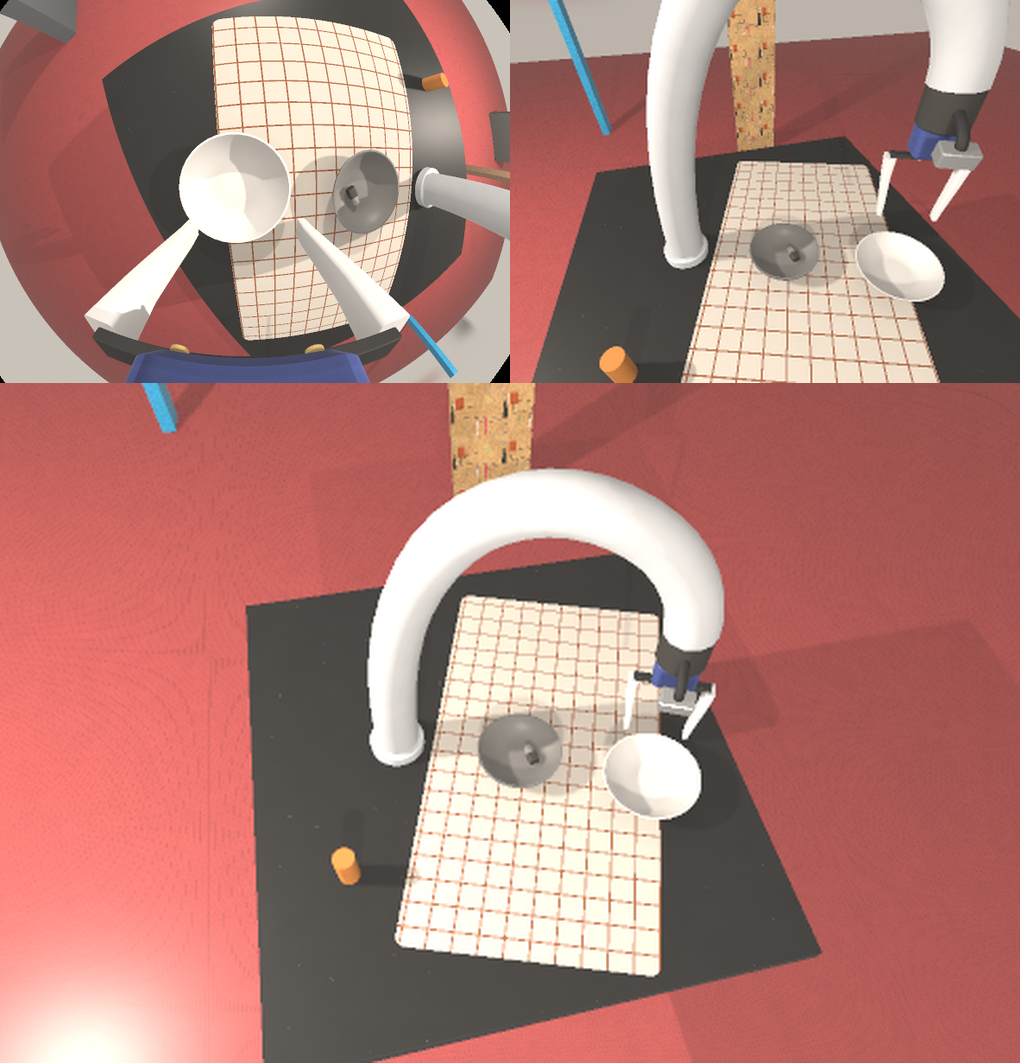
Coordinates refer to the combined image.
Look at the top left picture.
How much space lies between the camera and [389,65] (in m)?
0.27

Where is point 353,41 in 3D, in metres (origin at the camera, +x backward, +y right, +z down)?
(-0.256, 0.194, -0.290)

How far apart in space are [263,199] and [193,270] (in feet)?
0.62

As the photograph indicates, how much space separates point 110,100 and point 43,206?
1738 millimetres

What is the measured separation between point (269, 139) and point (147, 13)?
138.6cm

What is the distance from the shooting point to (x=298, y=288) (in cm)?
34.5

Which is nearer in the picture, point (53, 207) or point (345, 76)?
point (345, 76)

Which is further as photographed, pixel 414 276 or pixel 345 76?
pixel 414 276

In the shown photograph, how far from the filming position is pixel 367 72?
0.885 feet

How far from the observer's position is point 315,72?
0.27m

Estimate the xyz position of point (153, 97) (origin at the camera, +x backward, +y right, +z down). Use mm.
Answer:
(-266, -172, -161)

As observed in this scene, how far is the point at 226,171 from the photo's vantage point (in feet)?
0.96

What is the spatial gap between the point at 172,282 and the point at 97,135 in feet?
3.50

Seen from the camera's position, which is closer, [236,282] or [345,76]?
[345,76]

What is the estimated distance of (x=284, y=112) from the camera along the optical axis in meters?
0.28

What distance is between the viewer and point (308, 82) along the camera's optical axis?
0.27 meters

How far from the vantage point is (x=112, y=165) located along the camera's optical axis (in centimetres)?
91.2
